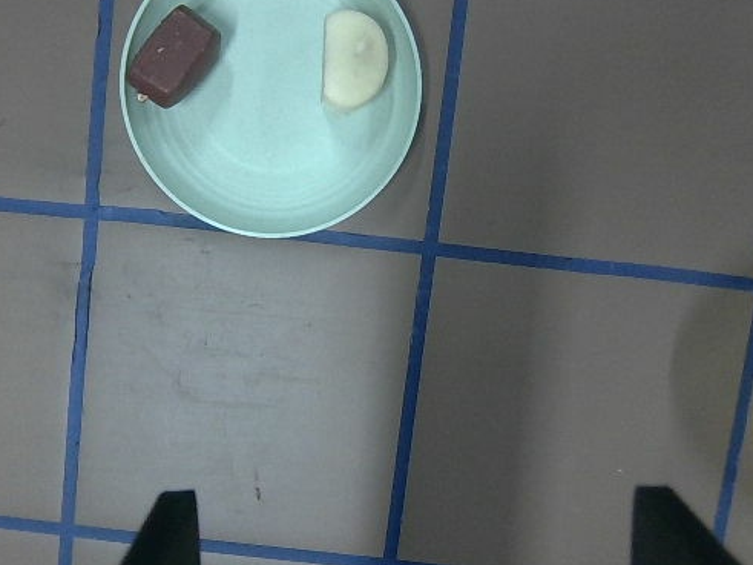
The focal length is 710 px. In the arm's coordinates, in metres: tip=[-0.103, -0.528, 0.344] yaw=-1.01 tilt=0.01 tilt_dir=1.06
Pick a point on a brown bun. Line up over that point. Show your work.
Brown bun: at (170, 56)
Spot straight below the gripper: (374, 281)
Gap right in the image ≈ -0.128 m
Gap up in the image ≈ 0.153 m
Image right, in the arm's axes = (cos(yaw), sin(yaw)) = (cos(-1.01), sin(-1.01)) = (0.532, -0.847)
Image up, in the arm's axes = (-sin(yaw), cos(yaw)) = (0.847, 0.532)
Move = gap right × image right + gap up × image up = -0.128 × (0.532, -0.847) + 0.153 × (0.847, 0.532) = (0.061, 0.190) m
New position = tip + move = (-0.103, -0.528) + (0.061, 0.190) = (-0.042, -0.338) m
Length of the move = √(0.061² + 0.190²) = 0.200 m
Lined up before moving (within 0.02 m)? 0.200 ≥ 0.02, so no
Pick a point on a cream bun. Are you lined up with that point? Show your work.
Cream bun: at (356, 59)
Spot straight below the gripper: (374, 281)
Gap right in the image ≈ -0.011 m
Gap up in the image ≈ 0.150 m
Image right, in the arm's axes = (cos(yaw), sin(yaw)) = (cos(-1.01), sin(-1.01)) = (0.532, -0.847)
Image up, in the arm's axes = (-sin(yaw), cos(yaw)) = (0.847, 0.532)
Move = gap right × image right + gap up × image up = -0.011 × (0.532, -0.847) + 0.150 × (0.847, 0.532) = (0.121, 0.089) m
New position = tip + move = (-0.103, -0.528) + (0.121, 0.089) = (0.018, -0.439) m
Length of the move = √(0.121² + 0.089²) = 0.150 m
Lined up (within 0.02 m)? 0.150 ≥ 0.02, so no
